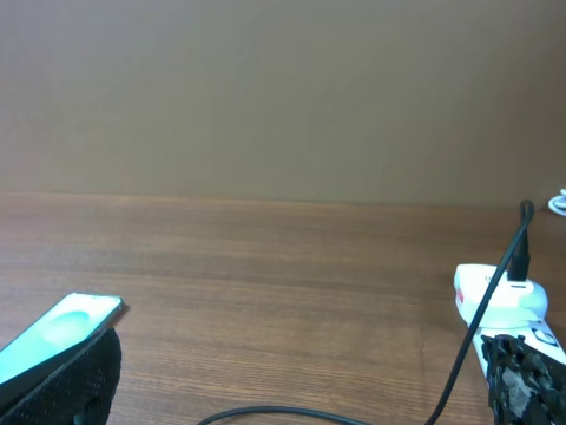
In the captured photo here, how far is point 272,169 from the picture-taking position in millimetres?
644

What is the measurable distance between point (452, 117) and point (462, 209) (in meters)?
0.147

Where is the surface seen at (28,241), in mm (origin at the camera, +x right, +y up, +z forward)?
(-357, -41, 556)

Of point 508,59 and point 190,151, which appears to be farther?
point 190,151

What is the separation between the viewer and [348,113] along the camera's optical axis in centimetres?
58.3

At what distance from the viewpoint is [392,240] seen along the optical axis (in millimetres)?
514

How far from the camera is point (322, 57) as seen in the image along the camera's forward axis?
1.821ft

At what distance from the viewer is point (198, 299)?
41.7 centimetres

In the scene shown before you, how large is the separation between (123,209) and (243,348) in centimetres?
39.9

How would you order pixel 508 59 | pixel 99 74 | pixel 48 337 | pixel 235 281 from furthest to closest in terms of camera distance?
pixel 99 74, pixel 508 59, pixel 235 281, pixel 48 337

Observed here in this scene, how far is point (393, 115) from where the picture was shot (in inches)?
22.55

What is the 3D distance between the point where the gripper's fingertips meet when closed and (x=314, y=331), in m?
0.281

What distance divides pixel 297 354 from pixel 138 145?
481 mm

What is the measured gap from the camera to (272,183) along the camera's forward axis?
2.149 feet

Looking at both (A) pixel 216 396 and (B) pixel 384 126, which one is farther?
(B) pixel 384 126

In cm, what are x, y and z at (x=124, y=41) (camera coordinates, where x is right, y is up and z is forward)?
(-24.1, 26.0, 59.4)

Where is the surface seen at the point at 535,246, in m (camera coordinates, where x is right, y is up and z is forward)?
(0.338, -0.045, 0.489)

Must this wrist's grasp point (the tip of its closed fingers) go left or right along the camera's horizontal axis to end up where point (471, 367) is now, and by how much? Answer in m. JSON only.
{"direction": "right", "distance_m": 0.154}

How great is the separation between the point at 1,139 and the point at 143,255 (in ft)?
1.368

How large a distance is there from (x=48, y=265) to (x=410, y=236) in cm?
47.4

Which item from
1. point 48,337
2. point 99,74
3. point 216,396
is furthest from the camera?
point 99,74

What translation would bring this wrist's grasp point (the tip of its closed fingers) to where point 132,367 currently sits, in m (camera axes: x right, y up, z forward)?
(-0.134, -0.099, 0.240)

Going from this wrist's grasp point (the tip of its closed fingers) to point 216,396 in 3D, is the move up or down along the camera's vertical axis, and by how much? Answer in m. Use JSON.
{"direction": "down", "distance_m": 0.110}

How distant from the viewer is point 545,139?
1.803 ft

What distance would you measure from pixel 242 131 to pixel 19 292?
366mm

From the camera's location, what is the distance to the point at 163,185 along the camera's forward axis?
691 mm
